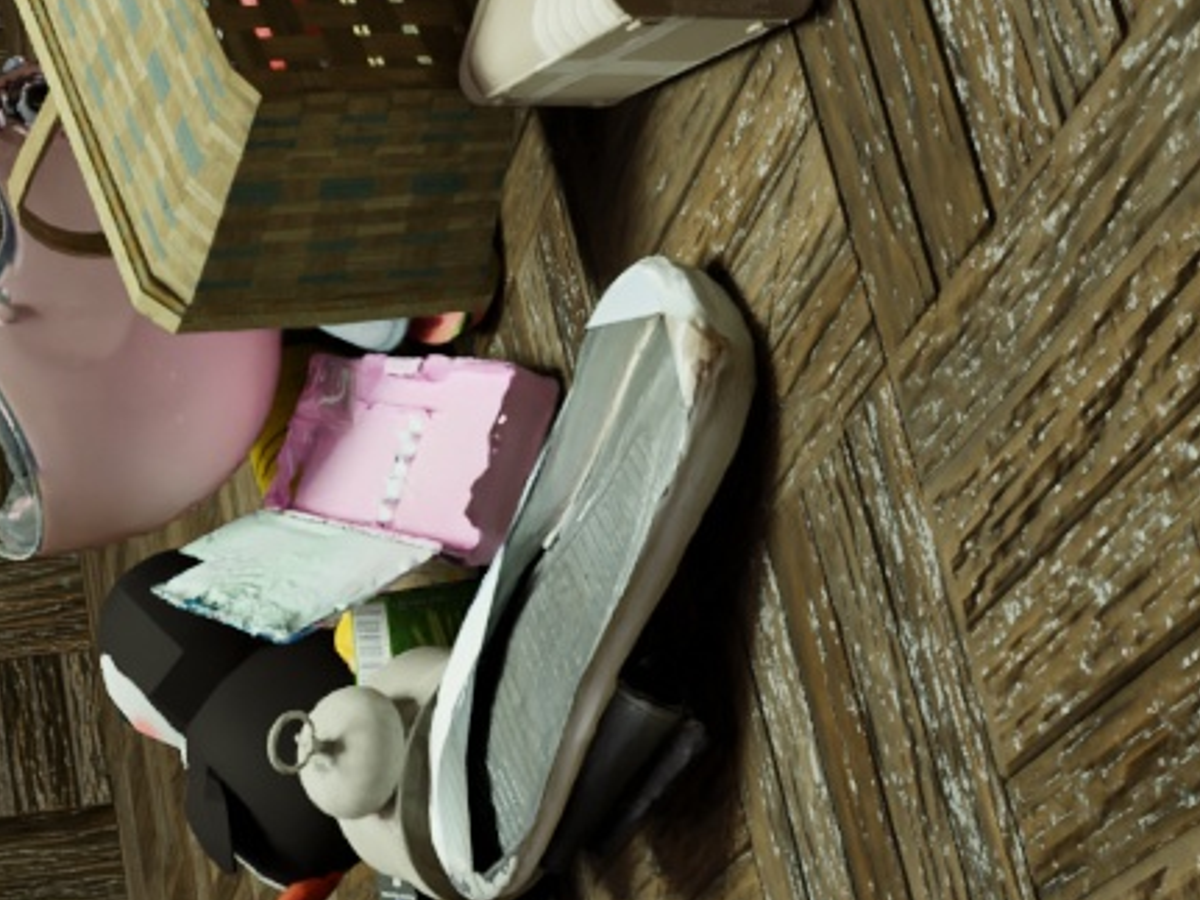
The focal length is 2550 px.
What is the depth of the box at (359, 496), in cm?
111.1
